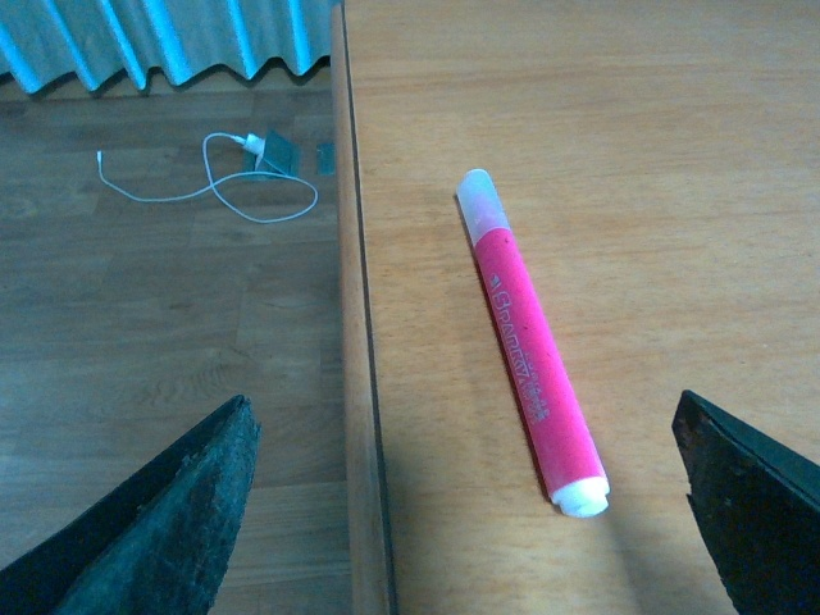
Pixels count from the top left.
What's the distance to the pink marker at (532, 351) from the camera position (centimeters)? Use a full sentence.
The distance between the lens and the pink marker at (532, 351) is 15.7 centimeters.
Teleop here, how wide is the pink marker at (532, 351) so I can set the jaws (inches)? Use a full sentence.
Width-wise, the pink marker at (532, 351) comes in at 0.6 inches.
